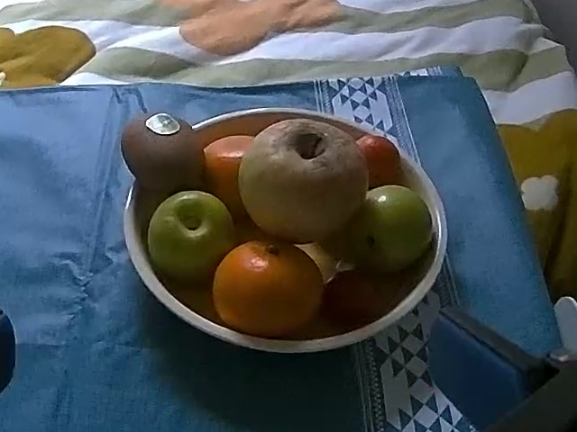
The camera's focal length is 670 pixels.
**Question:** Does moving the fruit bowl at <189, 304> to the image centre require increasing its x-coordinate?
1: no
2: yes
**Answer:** 2

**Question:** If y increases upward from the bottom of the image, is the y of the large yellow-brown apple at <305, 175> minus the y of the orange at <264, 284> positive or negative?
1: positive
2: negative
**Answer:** 1

